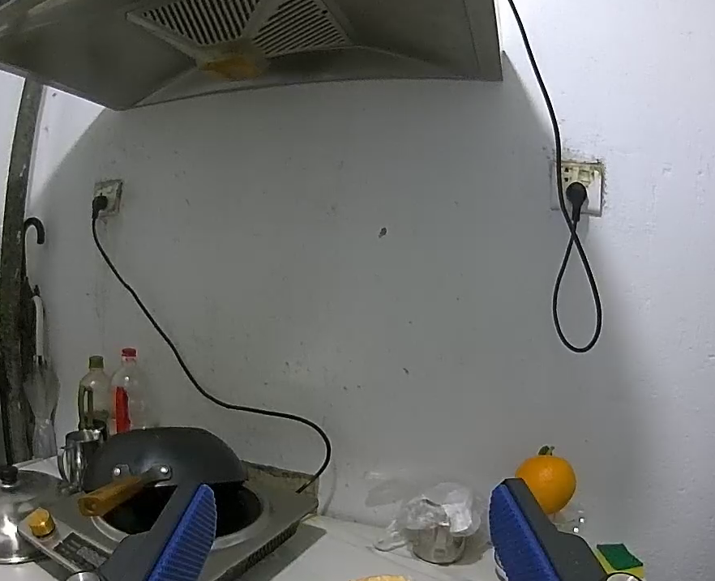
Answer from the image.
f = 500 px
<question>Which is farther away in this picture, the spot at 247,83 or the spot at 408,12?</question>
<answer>It's the spot at 247,83.</answer>
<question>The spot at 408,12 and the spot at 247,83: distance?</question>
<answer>It's about 16.6 inches.</answer>
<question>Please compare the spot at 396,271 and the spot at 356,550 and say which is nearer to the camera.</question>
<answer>The spot at 356,550 is closer.</answer>
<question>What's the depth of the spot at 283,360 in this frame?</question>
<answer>Depth: 36.5 inches.</answer>
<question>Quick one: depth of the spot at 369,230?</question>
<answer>Roughly 34.9 inches from the viewpoint.</answer>
